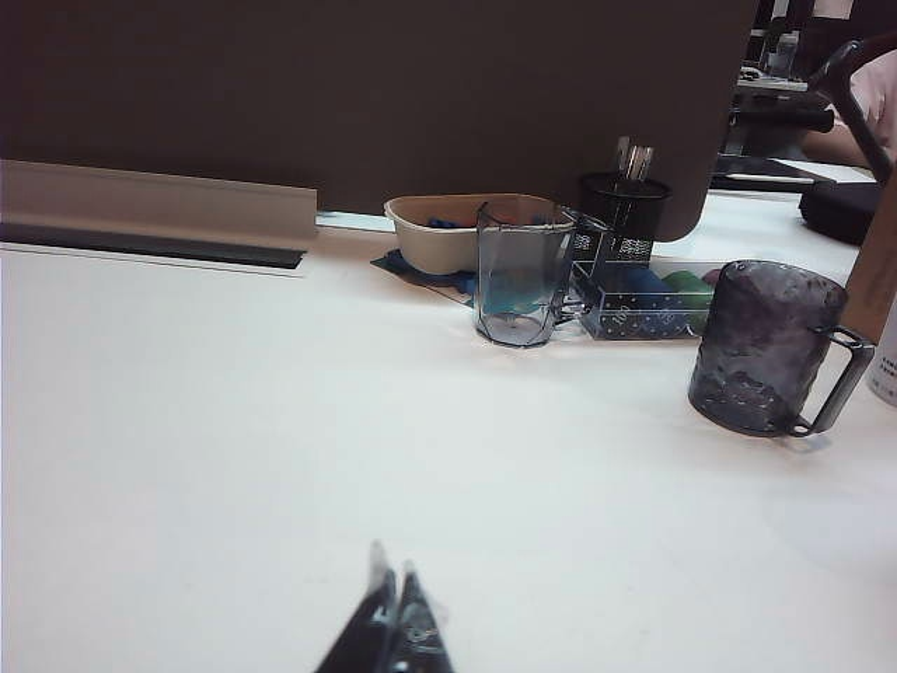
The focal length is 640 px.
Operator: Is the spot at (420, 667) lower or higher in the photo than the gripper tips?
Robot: lower
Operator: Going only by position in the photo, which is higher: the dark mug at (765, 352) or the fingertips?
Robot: the dark mug at (765, 352)
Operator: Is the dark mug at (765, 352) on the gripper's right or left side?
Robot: right
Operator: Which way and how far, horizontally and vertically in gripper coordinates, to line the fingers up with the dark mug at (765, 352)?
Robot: right 19.7 cm and down 13.8 cm
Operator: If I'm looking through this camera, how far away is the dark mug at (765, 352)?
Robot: 40.2 cm
